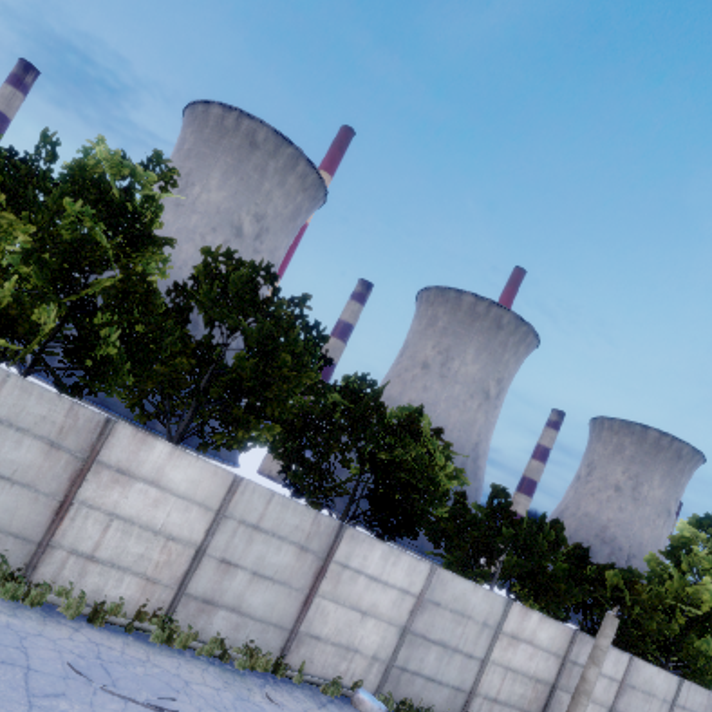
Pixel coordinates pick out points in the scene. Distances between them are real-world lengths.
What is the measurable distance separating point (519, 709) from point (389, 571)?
21.8 feet

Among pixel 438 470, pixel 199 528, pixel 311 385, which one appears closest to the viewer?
pixel 199 528

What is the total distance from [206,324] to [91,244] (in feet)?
12.1

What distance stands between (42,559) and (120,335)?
606 centimetres

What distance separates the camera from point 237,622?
42.6 ft

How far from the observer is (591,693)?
645 inches

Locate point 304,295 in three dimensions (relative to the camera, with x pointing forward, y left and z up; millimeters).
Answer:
(17673, 1586, 1776)

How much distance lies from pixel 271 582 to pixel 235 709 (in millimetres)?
3262

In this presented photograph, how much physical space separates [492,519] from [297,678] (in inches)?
477

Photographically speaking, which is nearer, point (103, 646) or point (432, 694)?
point (103, 646)

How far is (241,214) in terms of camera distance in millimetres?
80854

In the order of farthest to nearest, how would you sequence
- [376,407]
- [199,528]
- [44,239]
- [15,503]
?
[376,407] > [44,239] > [199,528] > [15,503]

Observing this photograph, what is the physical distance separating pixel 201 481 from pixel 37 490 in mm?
3243

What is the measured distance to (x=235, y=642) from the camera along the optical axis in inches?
511

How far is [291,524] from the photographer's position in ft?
44.6

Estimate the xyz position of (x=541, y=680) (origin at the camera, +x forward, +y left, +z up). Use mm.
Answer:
(17083, -5596, -9871)

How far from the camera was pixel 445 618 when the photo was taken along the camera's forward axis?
51.0 feet

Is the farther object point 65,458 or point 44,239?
point 44,239

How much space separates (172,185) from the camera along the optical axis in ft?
52.8

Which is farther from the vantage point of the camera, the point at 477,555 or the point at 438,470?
the point at 477,555

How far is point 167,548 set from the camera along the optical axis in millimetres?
12310

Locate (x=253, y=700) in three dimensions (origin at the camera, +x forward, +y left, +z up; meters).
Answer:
(11.08, 2.04, -6.89)

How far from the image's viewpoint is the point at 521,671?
659 inches
